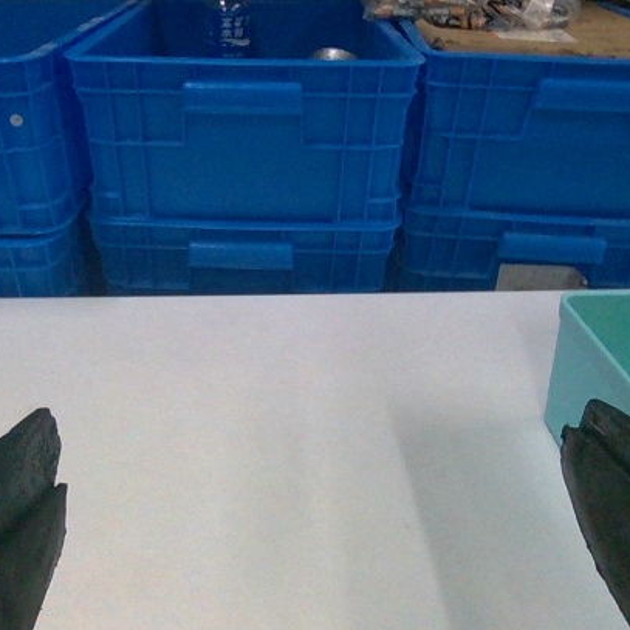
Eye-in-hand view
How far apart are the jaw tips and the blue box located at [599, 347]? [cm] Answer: 32.0 centimetres
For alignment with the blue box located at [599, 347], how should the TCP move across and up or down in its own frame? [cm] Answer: right: 18.6 centimetres and down: 14.9 centimetres
